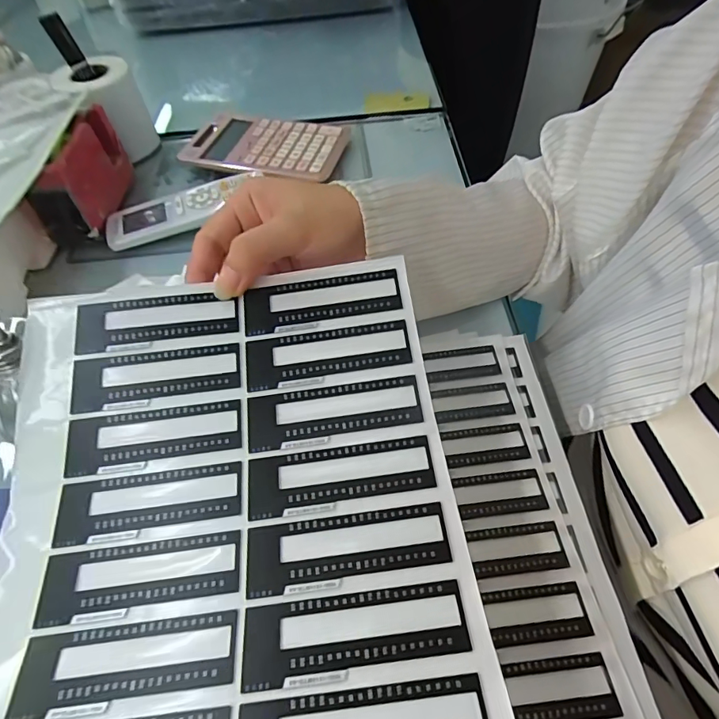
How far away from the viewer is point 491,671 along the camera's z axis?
171 millimetres

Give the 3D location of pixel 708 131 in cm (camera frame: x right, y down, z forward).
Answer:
(16.9, -11.1, 23.0)

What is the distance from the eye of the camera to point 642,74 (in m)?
0.264

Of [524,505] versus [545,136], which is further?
[545,136]

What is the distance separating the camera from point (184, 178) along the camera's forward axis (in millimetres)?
538

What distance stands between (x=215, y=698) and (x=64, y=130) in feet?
1.613

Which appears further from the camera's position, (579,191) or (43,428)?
(579,191)

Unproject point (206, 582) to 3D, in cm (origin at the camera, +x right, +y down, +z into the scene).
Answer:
(-6.6, 9.5, 20.3)

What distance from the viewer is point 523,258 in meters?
0.365

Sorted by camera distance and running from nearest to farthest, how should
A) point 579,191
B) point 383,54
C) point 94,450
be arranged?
point 94,450 < point 579,191 < point 383,54

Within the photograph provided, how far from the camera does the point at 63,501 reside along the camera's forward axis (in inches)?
8.93

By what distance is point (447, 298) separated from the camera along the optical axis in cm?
34.9

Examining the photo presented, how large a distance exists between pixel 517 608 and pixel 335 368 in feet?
0.513

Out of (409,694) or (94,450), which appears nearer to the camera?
(409,694)

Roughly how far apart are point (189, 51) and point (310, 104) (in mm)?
262

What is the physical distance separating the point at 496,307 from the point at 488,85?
94.5cm

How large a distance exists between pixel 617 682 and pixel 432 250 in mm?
252

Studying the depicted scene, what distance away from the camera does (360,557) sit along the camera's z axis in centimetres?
20.3

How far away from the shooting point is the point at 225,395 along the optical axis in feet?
0.806

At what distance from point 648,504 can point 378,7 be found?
885 mm

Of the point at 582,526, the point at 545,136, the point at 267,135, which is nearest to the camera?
the point at 582,526

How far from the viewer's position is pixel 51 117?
0.458 meters

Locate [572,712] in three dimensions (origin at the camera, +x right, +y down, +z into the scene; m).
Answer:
(0.099, 0.163, 0.220)
